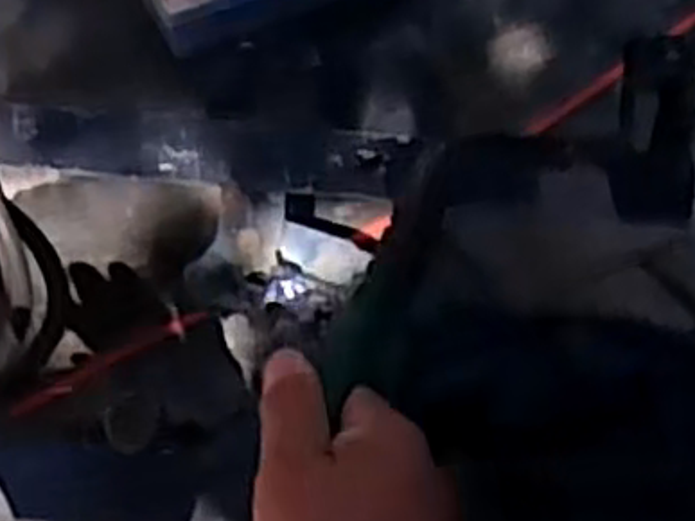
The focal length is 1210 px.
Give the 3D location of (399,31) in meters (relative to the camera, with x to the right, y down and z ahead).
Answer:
(0.035, -0.154, 0.808)

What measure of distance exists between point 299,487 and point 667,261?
488mm

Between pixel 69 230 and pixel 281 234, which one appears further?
pixel 69 230

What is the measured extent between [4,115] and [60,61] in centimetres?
9.6

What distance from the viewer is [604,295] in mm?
841

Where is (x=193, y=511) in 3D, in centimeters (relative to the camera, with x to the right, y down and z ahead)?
(-8.2, 13.3, 64.2)

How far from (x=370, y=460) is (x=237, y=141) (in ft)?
0.852

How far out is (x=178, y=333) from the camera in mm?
851

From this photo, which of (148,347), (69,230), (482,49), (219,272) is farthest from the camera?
(482,49)

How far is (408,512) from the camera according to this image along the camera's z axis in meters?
0.462

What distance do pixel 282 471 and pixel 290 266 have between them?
216 mm

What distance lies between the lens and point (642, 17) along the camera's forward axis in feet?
3.448

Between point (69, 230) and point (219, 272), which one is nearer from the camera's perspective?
point (219, 272)

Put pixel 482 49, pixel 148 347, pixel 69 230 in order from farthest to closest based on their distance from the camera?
pixel 482 49 → pixel 148 347 → pixel 69 230

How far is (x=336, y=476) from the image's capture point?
1.534ft

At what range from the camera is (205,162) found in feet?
2.228

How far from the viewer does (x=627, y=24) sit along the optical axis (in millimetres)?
1048

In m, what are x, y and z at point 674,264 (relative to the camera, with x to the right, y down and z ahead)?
(0.235, 0.003, 0.877)

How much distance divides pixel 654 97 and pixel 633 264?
202 mm

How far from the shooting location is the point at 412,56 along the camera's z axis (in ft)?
2.702

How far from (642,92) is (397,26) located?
0.599ft

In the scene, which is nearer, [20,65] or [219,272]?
[219,272]

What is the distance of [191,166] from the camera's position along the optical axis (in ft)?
2.230
